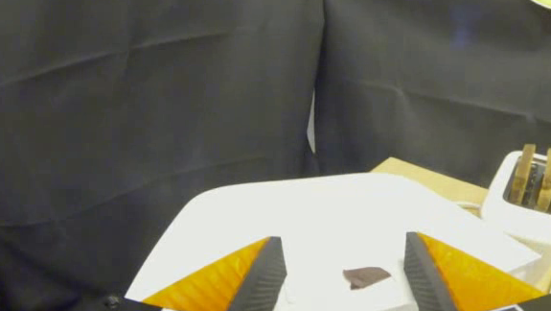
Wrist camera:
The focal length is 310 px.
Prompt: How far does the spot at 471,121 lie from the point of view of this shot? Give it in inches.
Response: 25.3

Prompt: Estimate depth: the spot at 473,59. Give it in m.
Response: 0.571

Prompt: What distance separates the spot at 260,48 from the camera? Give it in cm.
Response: 74.8

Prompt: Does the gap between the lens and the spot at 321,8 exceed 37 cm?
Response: yes

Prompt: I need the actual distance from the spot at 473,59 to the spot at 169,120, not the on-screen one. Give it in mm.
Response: 756

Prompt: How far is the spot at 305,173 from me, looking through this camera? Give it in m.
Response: 1.012

